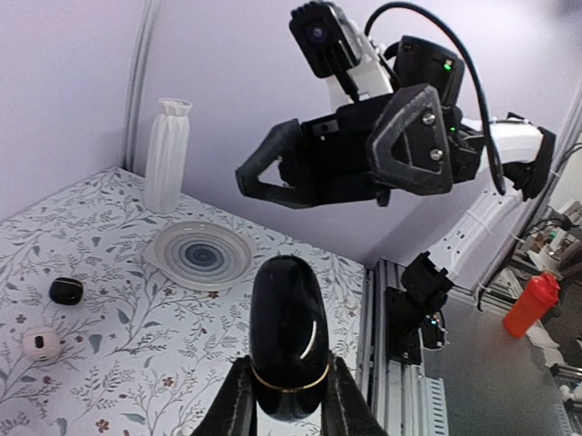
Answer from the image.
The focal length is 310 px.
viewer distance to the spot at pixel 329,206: 72 centimeters.
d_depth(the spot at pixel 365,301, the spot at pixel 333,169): 36 centimeters.
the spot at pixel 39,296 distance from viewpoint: 35 centimeters.
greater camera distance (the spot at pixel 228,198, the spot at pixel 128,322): The spot at pixel 228,198.
